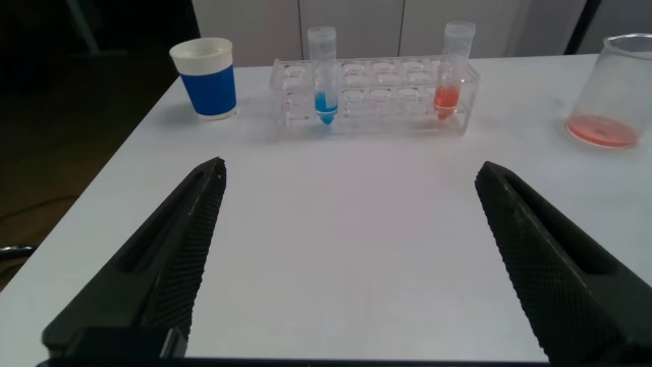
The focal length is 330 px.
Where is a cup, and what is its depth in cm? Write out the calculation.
Pixel: (216, 95)
Edge pixels: (199, 39), (206, 119)
Span in the image = √((206 - 199)² + (119 - 39)²) = 80 px
Actual span ≈ 10.8 cm
Depth = focal length · actual span / span in the image = 330 · 10.8 / 80 = 44.6 cm
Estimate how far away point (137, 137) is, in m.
0.441
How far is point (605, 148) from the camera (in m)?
0.380
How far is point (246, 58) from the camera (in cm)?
122.7
